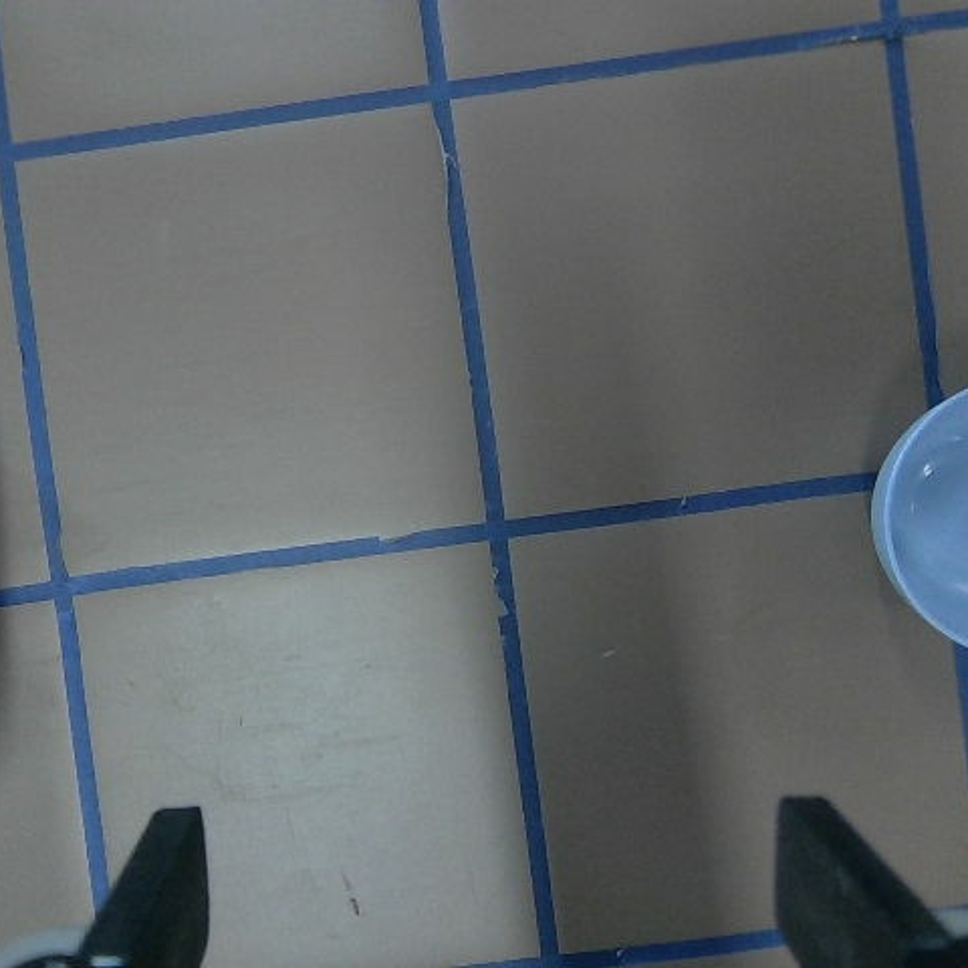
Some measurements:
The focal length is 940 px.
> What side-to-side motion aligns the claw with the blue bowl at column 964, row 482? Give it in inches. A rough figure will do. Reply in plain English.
That's 11 inches right.
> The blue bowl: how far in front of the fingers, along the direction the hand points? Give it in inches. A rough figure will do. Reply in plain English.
I'd say 13 inches.
